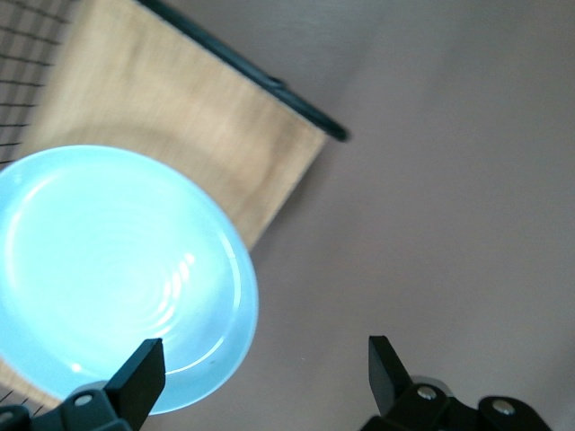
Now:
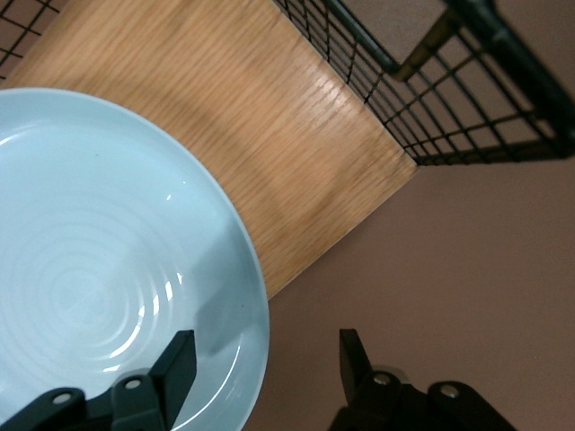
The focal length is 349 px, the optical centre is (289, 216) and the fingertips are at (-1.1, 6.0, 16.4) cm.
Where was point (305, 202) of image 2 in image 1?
[256, 177]
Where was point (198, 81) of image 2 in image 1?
[159, 112]
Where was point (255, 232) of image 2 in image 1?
[229, 206]
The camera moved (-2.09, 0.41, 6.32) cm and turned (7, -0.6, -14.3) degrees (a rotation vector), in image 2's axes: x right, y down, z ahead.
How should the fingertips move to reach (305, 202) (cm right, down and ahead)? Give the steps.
Match in image 1: (256, 177)
Lens distortion: small
Without the rotation = (256, 177) rotated by (-7, 0.6, 14.3) degrees = (265, 213)
Shift in x = 265 - 305 = -40 px
Pixels from centre = 265 - 289 = -24 px
Depth = (focal length × move right - pixels from centre × move ahead) / shift = (349 × (-2.09) - (-24) × 6.32) / (-40) = (-729.41 - (-151.68)) / (-40) = -577.73 / (-40) = 14.4 cm
Right of the camera = (x - centre x) × depth / focal length = (305 - 289) × 14.4 / 349 = 0.7 cm
Down from the camera = (y - centre y) × depth / focal length = (202 - 216) × 14.4 / 349 = -0.6 cm
Offset = (right, down, depth) - fingertips = (0.7, -0.6, 14.4) - (-1.1, 6.0, 16.4) = (1.8, -6.6, -2.0) cm
Is that point where the fingertips would close? no
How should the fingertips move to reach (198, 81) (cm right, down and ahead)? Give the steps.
Match in image 1: (159, 112)
Lens distortion: small
Without the rotation = (159, 112) rotated by (-7, 0.6, 14.3) degrees = (191, 130)
Shift in y = 130 - 81 = 49 px
Pixels from centre = 130 - 216 = -86 px
Depth = (focal length × move down - pixels from centre × move ahead) / shift = (349 × 0.41 - (-86) × 6.32) / 49 = (143.09 - (-543.52)) / 49 = 686.61 / 49 = 14.0 cm
Right of the camera = (x - centre x) × depth / focal length = (198 - 289) × 14.0 / 349 = -3.7 cm
Down from the camera = (y - centre y) × depth / focal length = (81 - 216) × 14.0 / 349 = -5.4 cm
Offset = (right, down, depth) - fingertips = (-3.7, -5.4, 14.0) - (-1.1, 6.0, 16.4) = (-2.6, -11.4, -2.4) cm
Is that point where the fingertips would close? no
